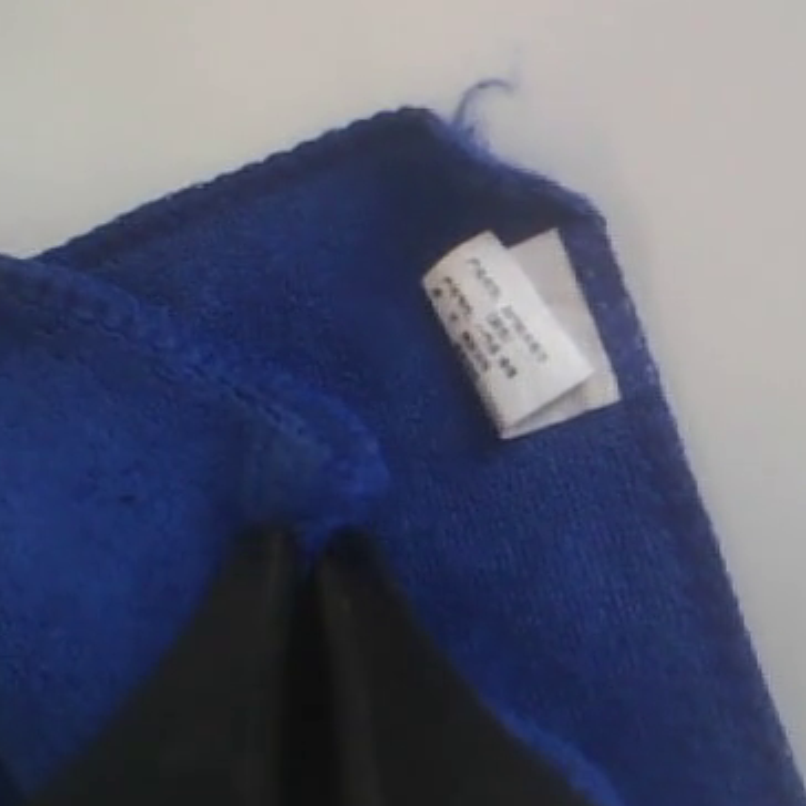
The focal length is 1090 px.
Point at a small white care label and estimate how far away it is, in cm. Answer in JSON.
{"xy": [525, 359], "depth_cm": 14.9}
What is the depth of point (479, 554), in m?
0.149
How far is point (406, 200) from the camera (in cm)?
16.3
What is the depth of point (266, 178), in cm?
17.2
